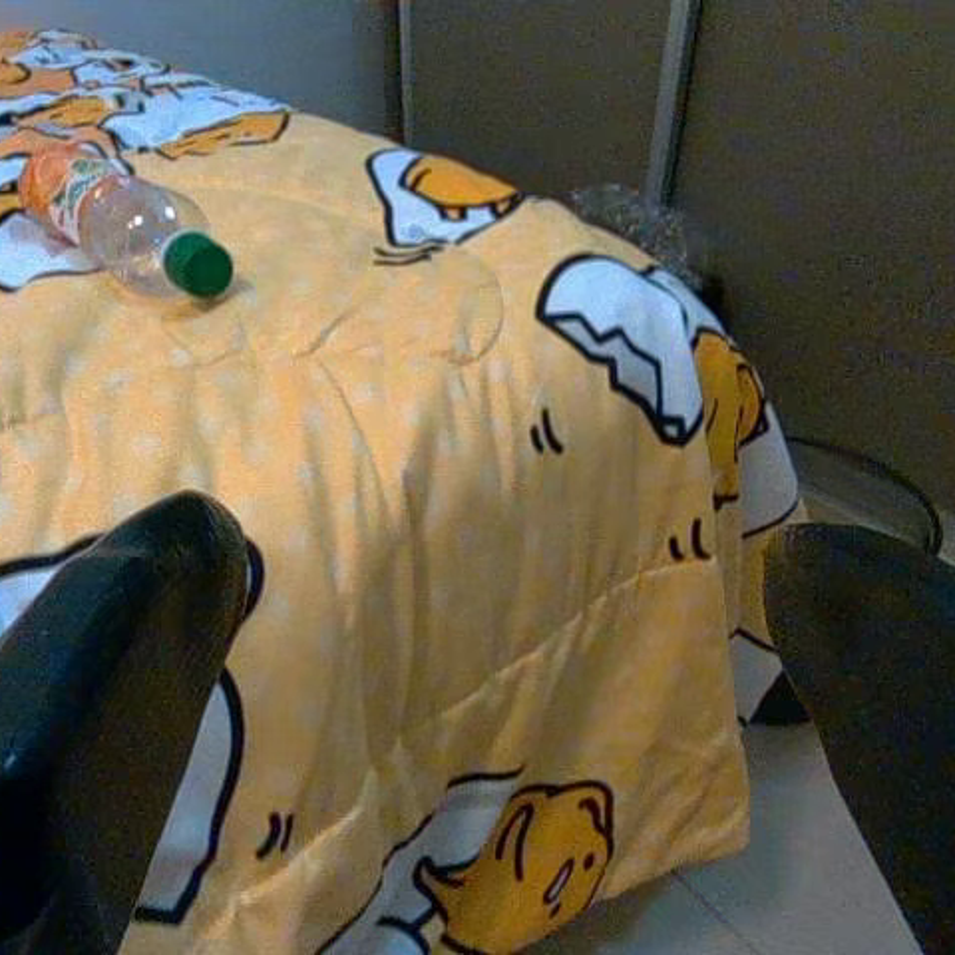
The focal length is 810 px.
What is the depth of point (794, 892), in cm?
73.7
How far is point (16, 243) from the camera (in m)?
0.447
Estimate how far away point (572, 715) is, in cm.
47.0
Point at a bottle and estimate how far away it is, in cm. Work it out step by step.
Pixel: (126, 217)
Endpoints: (103, 269), (153, 183)
Apparent size = √((153 − 103)² + (269 − 183)²) = 99 px
Physical size ≈ 5.3 cm
Distance = focal length × physical size / apparent size = 810 × 5.3 / 99 = 43.4 cm
